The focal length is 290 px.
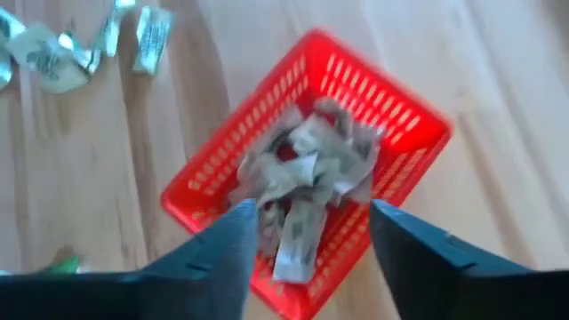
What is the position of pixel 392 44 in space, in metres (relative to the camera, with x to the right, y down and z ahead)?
(0.090, -0.102, 0.252)

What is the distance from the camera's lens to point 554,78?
24.2 cm

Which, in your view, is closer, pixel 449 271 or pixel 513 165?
pixel 449 271

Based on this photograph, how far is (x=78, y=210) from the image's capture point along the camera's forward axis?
22.8 cm

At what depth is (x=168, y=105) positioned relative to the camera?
0.24m

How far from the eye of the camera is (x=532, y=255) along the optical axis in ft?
0.71

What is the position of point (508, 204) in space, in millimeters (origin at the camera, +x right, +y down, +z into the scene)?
(171, 33, 223)

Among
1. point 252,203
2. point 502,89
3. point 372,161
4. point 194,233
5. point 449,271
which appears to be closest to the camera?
point 449,271

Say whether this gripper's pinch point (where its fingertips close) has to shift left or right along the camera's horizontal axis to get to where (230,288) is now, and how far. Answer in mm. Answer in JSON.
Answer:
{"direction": "left", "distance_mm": 25}

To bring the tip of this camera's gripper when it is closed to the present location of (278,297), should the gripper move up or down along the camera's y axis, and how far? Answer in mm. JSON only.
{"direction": "down", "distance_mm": 61}

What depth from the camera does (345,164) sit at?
0.723 feet

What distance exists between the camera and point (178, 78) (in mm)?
249

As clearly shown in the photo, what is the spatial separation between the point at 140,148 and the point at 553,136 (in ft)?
1.11

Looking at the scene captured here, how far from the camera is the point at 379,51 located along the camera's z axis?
0.823ft

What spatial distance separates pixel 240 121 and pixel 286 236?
8.5 centimetres

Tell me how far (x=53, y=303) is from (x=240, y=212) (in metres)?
0.06

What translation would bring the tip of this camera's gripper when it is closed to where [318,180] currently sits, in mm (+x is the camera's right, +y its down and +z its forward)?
(11, -5, 105)

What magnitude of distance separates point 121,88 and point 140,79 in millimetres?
18

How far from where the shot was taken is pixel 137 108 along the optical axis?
0.803 feet

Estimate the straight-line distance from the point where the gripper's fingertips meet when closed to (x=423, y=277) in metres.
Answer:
0.05

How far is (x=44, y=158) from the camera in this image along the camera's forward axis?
237 mm

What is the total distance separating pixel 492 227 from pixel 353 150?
123 millimetres

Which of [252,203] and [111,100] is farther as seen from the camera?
[111,100]

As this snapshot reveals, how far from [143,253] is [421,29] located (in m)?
0.30

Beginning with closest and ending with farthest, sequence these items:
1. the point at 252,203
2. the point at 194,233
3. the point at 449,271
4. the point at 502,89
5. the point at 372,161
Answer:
the point at 449,271
the point at 252,203
the point at 194,233
the point at 372,161
the point at 502,89

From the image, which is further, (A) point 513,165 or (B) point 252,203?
(A) point 513,165

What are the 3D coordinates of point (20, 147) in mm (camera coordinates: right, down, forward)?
(-227, -12, 239)
